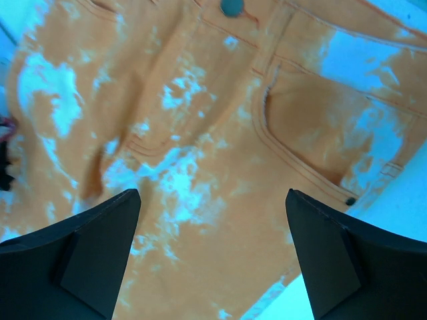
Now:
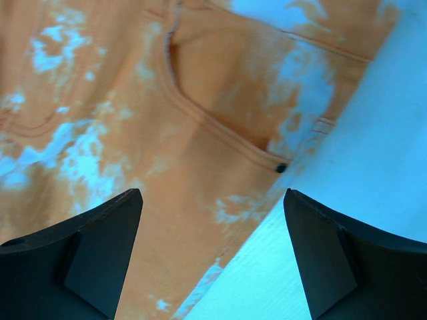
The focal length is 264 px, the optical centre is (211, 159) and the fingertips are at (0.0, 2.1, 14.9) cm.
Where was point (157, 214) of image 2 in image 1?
[233, 230]
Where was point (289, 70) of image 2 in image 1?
[364, 122]
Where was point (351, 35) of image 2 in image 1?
[420, 98]
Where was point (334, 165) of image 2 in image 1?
[401, 204]
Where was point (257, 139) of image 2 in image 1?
[331, 175]
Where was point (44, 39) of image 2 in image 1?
[172, 86]
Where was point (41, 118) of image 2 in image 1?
[157, 142]
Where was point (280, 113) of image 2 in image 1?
[354, 155]
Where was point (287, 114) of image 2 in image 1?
[360, 157]
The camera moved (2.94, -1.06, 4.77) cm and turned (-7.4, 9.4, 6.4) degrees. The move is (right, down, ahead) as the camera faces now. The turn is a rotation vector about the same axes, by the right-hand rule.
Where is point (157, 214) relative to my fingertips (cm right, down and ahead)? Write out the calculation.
Match in image 1: (233, 230)
Lens distortion: small
With the camera's turn undone = (233, 230) rotated by (7.4, -9.4, -6.4) degrees = (195, 194)
Disparity in x = 195 - 157 = 38 px
Pixels from centre = 195 - 211 = -16 px
Depth = (focal length * move right - pixels from centre * move ahead) / disparity = (264 * 2.94 - (-16) * 4.77) / 38 = (776.16 - (-76.32)) / 38 = 852.48 / 38 = 22.4 cm
Right of the camera = (x - centre x) * depth / focal length = (157 - 211) * 22.4 / 264 = -4.6 cm
Down from the camera = (y - centre y) * depth / focal length = (214 - 159) * 22.4 / 264 = 4.7 cm
From the fingertips = (right, down, depth) - fingertips = (-4.6, 4.7, 22.4) - (0.0, 2.1, 14.9) = (-4.6, 2.6, 7.5) cm
Would closing now pinch that exact spot? no
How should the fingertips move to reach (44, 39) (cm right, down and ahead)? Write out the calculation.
Match in image 1: (172, 86)
Lens distortion: small
With the camera's turn undone = (172, 86) rotated by (7.4, -9.4, -6.4) degrees = (113, 52)
Disparity in x = 113 - 44 = 69 px
Pixels from centre = 113 - 211 = -98 px
Depth = (focal length * move right - pixels from centre * move ahead) / disparity = (264 * 2.94 - (-98) * 4.77) / 69 = (776.16 - (-467.46)) / 69 = 1243.62 / 69 = 18.0 cm
Right of the camera ~ -11.6 cm
Down from the camera ~ -8.3 cm
From the fingertips = (right, down, depth) - fingertips = (-11.6, -8.3, 18.0) - (0.0, 2.1, 14.9) = (-11.6, -10.4, 3.1) cm
Would closing now pinch that exact spot? no
